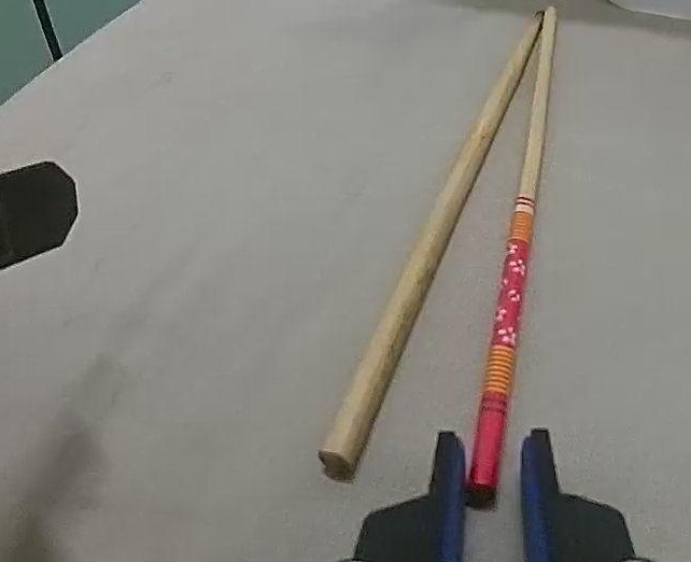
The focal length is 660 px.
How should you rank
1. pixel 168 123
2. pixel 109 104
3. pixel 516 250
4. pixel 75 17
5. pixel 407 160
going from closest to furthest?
1. pixel 516 250
2. pixel 407 160
3. pixel 168 123
4. pixel 109 104
5. pixel 75 17

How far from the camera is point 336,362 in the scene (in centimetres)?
15.6

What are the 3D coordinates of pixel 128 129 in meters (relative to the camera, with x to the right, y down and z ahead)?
(-0.096, -0.064, 0.270)

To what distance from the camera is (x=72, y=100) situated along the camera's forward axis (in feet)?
1.022

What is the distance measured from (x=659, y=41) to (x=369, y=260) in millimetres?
175

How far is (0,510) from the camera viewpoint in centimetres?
14.2

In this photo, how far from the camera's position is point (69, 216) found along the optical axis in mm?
140

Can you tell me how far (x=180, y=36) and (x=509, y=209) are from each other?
24.2cm

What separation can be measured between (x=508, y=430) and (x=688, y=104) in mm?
152

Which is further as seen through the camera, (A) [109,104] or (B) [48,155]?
(A) [109,104]

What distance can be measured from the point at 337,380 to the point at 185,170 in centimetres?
11.7

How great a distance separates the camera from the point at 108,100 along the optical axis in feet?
0.978

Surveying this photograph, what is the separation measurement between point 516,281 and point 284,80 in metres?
0.158

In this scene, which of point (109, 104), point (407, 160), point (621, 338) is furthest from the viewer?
point (109, 104)

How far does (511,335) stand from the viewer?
0.146 m

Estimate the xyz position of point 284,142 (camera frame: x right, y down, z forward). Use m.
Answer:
(-0.023, -0.049, 0.233)

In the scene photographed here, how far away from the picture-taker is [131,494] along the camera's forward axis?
14.0 cm

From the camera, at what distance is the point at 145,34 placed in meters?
0.359

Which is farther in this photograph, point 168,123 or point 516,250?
point 168,123

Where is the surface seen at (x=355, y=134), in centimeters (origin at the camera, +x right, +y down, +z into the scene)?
(0.3, -5.1, 22.8)

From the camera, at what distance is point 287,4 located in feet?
1.138

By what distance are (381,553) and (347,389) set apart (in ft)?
0.193

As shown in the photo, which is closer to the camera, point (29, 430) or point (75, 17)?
point (29, 430)
